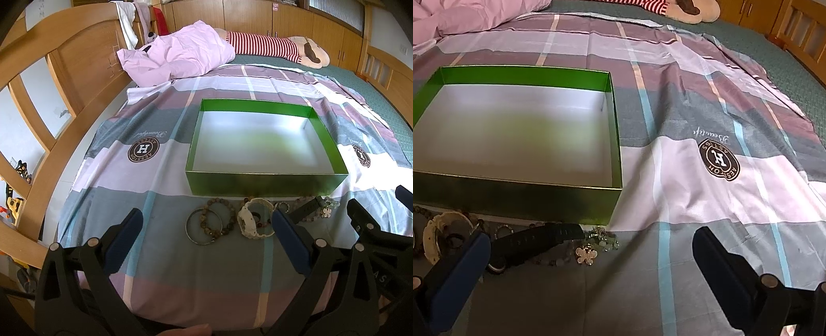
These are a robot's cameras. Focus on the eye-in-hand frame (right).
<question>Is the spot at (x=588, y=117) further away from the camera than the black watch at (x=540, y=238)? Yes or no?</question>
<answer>Yes</answer>
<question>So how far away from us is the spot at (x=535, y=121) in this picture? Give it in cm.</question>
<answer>The camera is 34.0 cm from the spot at (x=535, y=121).</answer>
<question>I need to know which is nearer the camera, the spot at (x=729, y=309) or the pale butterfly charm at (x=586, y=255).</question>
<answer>The spot at (x=729, y=309), by the look of it.</answer>
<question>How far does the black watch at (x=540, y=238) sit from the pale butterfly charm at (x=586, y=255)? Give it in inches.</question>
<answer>roughly 2.0 in</answer>
